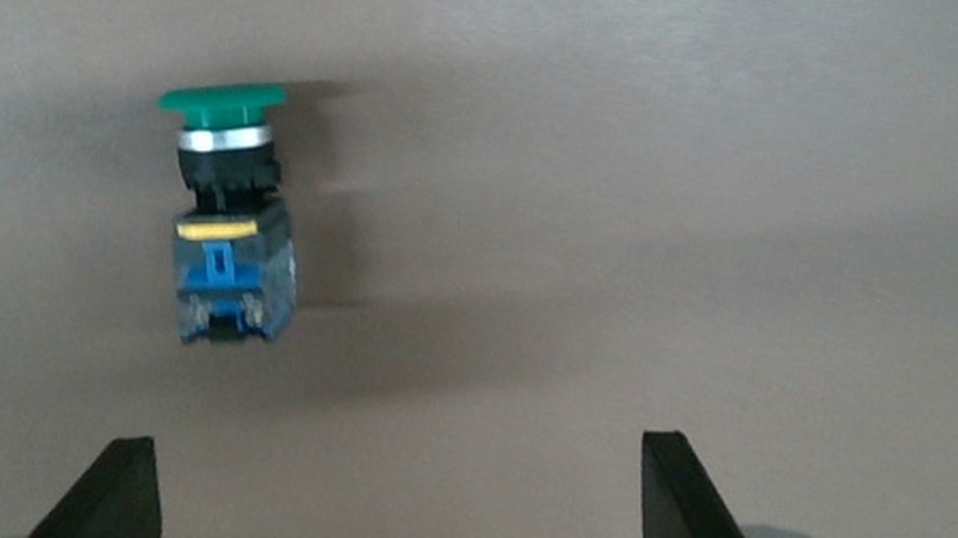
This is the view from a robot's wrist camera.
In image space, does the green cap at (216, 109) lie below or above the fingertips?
Above.
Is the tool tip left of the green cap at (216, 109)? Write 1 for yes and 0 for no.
0
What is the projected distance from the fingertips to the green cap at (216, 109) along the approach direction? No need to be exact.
4 inches.
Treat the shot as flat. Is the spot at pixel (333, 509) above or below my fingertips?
Below.
